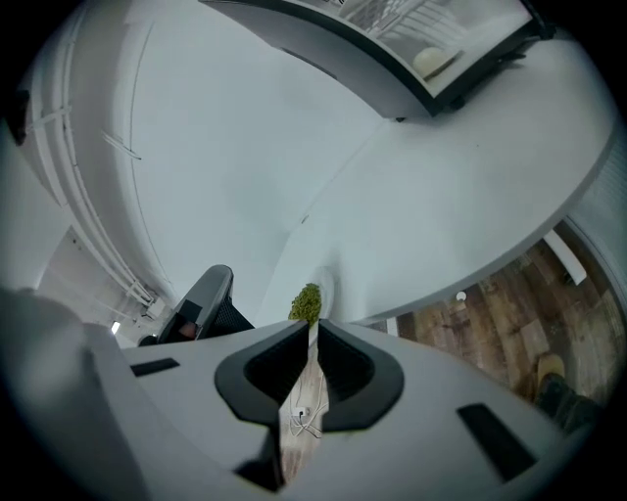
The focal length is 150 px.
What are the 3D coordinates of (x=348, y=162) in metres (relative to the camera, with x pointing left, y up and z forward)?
(-0.144, 0.356, 0.557)

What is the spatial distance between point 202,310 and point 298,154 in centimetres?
63.8

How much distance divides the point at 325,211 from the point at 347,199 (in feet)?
0.383

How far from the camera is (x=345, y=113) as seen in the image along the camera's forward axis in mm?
420

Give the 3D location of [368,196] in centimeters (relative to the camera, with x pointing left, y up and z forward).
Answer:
(-11.0, 10.4, 27.6)

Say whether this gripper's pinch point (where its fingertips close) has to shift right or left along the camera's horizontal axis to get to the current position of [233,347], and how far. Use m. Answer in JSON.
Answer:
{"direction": "left", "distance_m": 0.033}

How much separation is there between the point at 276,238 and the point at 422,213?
0.857 m

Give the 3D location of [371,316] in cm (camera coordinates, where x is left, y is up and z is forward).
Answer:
(-5.9, -7.0, 13.8)

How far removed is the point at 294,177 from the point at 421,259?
0.641 m

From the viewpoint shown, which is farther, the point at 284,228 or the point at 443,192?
the point at 284,228

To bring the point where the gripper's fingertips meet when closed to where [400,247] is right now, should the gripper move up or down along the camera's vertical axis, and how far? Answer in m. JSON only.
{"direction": "up", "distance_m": 0.055}

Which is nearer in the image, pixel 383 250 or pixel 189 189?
pixel 383 250

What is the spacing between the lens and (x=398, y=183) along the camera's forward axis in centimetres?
21.1

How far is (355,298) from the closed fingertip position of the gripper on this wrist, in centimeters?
8.7

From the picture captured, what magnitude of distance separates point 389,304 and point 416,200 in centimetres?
13.4

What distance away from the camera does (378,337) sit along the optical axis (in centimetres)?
7.2

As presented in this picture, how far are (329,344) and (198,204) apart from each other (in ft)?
3.677

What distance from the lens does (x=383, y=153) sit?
1.006 ft

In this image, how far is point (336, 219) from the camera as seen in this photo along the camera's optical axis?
35.9cm

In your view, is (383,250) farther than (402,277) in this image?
Yes

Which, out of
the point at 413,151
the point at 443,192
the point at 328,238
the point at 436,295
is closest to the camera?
the point at 436,295

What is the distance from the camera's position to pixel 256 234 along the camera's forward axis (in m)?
0.924

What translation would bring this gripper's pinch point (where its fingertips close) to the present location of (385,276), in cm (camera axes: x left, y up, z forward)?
(-8.5, 2.3, 4.5)

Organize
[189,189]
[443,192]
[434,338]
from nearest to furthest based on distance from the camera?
1. [443,192]
2. [434,338]
3. [189,189]

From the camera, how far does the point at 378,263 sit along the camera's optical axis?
16.9cm

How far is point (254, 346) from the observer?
2.53 inches

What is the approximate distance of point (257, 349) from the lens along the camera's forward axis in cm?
6.2
